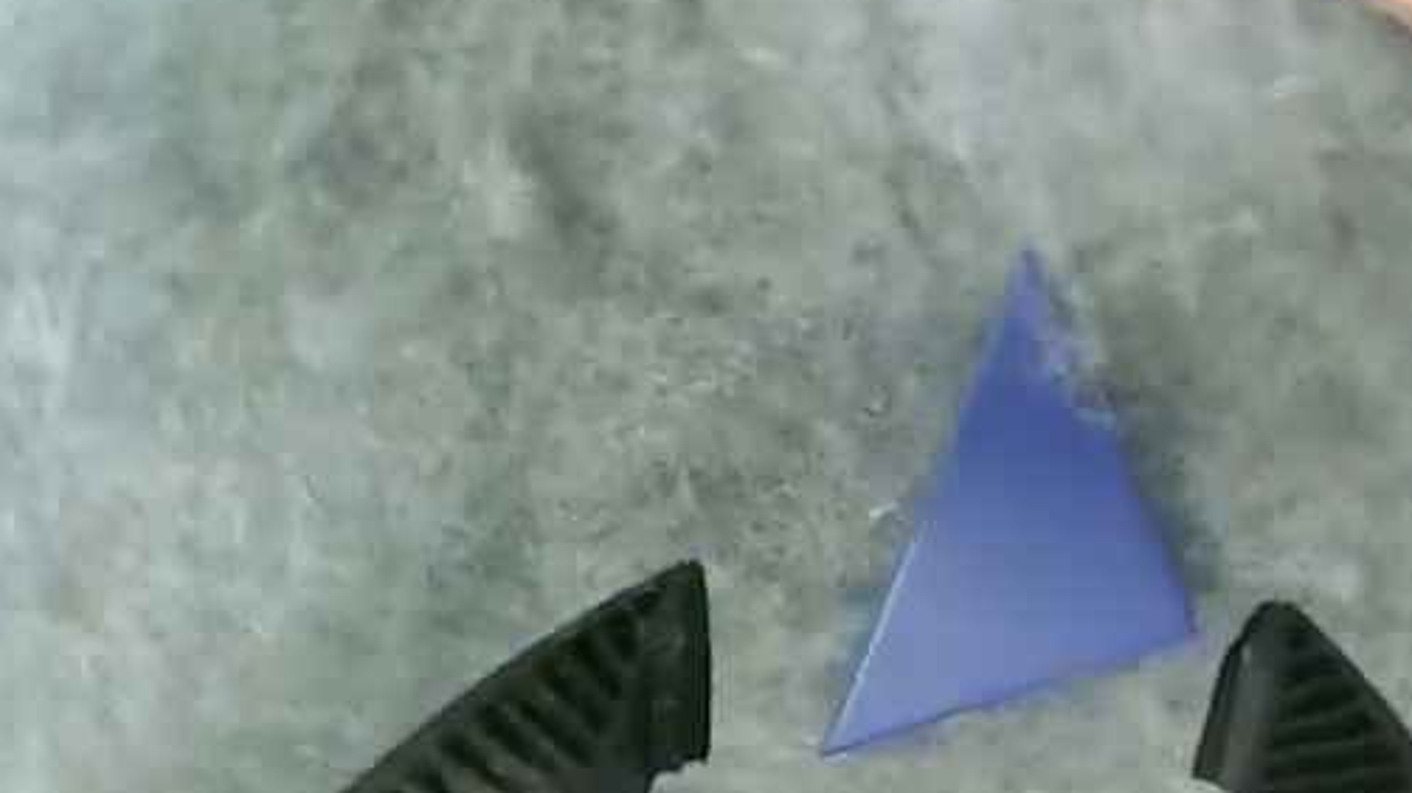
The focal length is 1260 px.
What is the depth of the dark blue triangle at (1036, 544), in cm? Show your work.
Real span ~ 3.4 cm
Endpoints: (917, 498), (1187, 602)
Span in pixels = sqrt((1187 - 917)**2 + (602 - 498)**2) = 289 px
Depth = focal length * real span / span in pixels = 1260 * 3.4 / 289 = 14.8 cm
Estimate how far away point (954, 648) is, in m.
0.16
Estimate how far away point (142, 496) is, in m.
0.18
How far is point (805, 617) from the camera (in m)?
0.16
